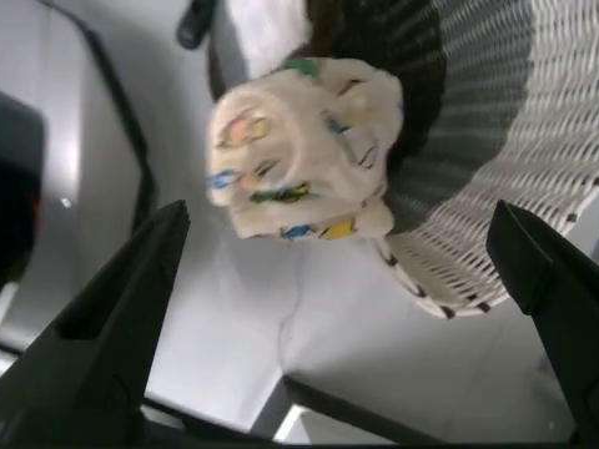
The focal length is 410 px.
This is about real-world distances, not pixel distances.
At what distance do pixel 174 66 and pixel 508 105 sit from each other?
0.483m

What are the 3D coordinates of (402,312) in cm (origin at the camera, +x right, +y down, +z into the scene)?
(20.7, 17.6, 80.1)

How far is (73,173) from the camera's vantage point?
398mm

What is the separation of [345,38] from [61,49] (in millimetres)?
432

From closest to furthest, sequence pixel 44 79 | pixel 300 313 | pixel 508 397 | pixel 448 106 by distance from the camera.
1. pixel 44 79
2. pixel 448 106
3. pixel 300 313
4. pixel 508 397

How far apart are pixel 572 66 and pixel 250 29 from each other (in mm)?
307

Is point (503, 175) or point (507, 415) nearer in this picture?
point (503, 175)

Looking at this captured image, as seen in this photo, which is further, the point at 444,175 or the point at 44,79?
the point at 444,175

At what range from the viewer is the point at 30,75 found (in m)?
0.367

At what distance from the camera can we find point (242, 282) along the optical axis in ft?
2.351

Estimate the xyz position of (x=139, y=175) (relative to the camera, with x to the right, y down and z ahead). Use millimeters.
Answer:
(-169, -52, 430)

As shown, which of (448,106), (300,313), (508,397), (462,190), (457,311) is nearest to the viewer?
(457,311)

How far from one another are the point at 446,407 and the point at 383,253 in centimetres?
74.8

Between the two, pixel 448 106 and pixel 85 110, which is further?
pixel 448 106

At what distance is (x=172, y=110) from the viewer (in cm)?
64.5

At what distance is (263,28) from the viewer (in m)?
0.268

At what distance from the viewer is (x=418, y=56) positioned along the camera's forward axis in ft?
1.940

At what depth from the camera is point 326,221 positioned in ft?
0.787

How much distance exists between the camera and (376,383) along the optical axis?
2.655 ft

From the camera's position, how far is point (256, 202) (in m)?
0.222

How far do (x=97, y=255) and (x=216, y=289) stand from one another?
0.299 metres

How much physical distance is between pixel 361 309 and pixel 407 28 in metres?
0.495

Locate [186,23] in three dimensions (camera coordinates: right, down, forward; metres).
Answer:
(-0.171, -0.307, 0.614)
